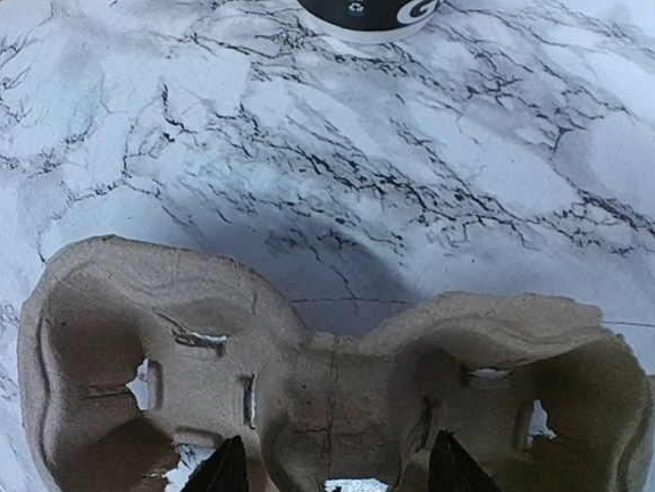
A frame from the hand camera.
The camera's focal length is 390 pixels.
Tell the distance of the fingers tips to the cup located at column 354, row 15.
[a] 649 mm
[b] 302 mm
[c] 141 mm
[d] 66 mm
c
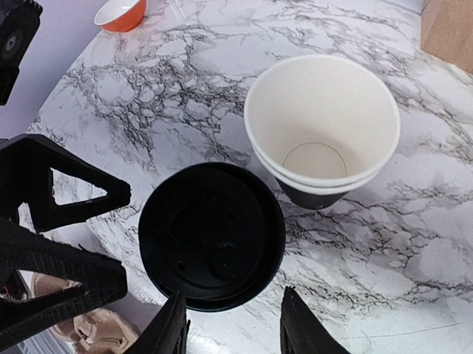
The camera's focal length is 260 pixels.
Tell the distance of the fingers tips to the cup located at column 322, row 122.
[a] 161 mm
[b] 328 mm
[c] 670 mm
a
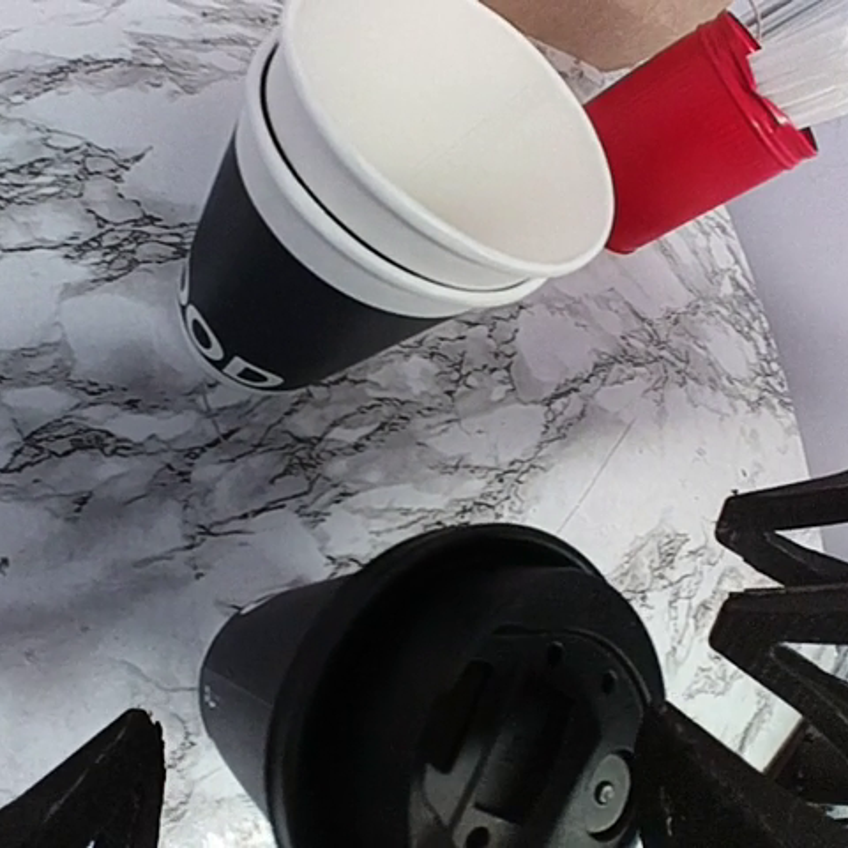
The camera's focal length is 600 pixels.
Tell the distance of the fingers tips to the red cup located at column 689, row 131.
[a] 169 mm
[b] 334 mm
b
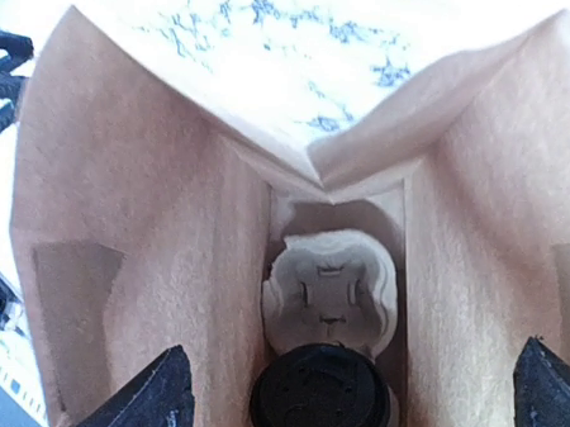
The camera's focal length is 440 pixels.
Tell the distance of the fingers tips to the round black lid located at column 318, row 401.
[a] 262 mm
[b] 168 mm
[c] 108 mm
b
